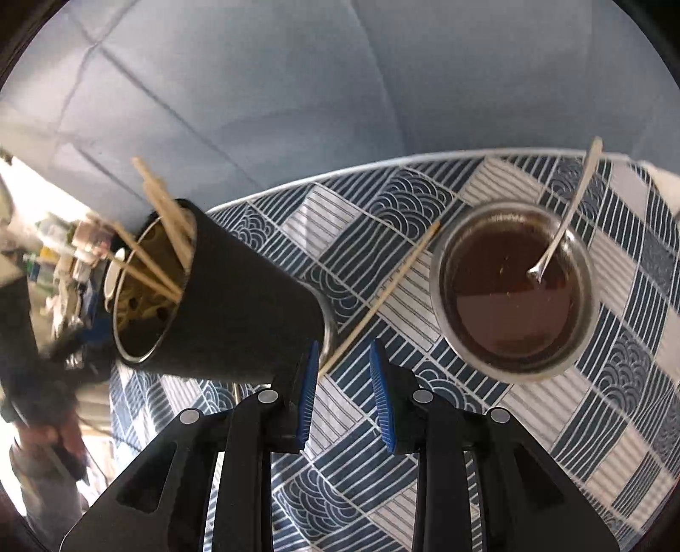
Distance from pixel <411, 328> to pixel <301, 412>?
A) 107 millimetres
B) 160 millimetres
B
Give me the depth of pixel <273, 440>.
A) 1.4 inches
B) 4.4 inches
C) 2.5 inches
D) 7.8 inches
C
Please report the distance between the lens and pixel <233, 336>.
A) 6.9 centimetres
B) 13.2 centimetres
B
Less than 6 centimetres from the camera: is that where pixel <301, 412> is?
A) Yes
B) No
B
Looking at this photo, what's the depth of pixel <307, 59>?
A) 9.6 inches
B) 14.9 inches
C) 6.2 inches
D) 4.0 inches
C
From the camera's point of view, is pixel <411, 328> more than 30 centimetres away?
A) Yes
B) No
B
